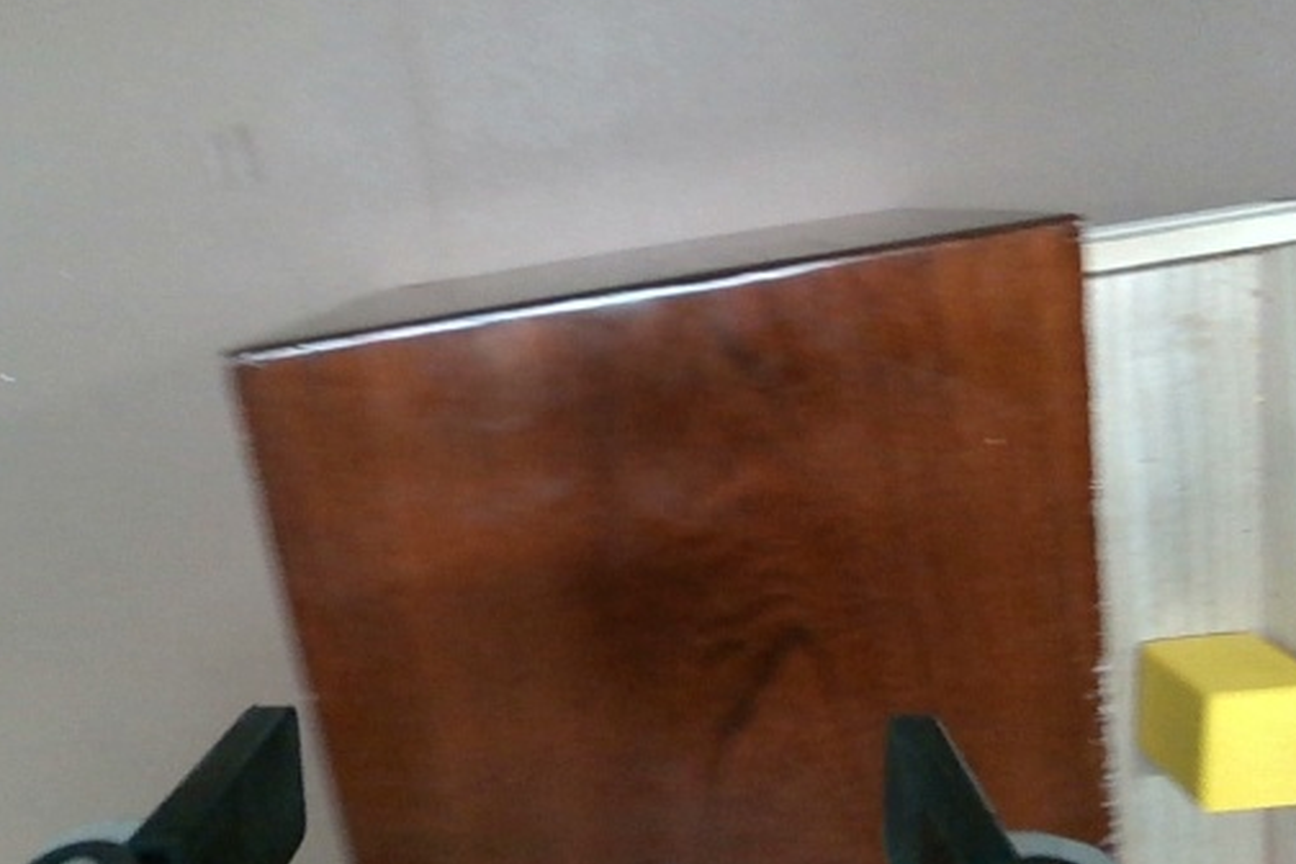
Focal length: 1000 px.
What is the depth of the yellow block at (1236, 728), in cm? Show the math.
Actual span ≈ 6.9 cm
Opposite edges: (1236, 633), (1236, 811)
Span in pixels = 811 - 633 = 178 px
Distance from the camera = focal length × actual span / span in pixels = 1000 × 6.9 / 178 = 38.8 cm
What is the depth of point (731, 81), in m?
0.483
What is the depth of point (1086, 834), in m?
0.332
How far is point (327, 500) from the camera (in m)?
0.308
